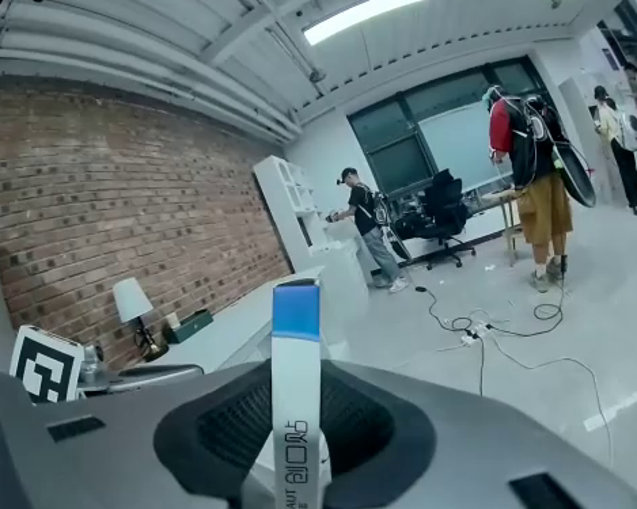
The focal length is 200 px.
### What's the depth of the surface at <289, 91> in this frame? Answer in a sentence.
The estimated depth of the surface at <289, 91> from the camera is 2.67 m.

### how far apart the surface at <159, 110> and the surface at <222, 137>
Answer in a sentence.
Taking depth into account, the surface at <159, 110> and the surface at <222, 137> are 0.79 m apart.

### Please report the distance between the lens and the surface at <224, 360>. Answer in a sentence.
The range from the camera to the surface at <224, 360> is 0.60 m.

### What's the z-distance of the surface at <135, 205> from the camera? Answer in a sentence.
The surface at <135, 205> is at a depth of 0.98 m.

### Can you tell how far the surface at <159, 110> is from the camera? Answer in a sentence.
The camera is separated from the surface at <159, 110> by 1.27 m.

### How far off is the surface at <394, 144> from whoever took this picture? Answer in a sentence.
The depth of the surface at <394, 144> is 3.33 m.

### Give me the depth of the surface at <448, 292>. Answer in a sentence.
The range from the camera to the surface at <448, 292> is 1.99 m.

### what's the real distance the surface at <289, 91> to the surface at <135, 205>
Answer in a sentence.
The straight-line distance between the surface at <289, 91> and the surface at <135, 205> is 2.89 m.

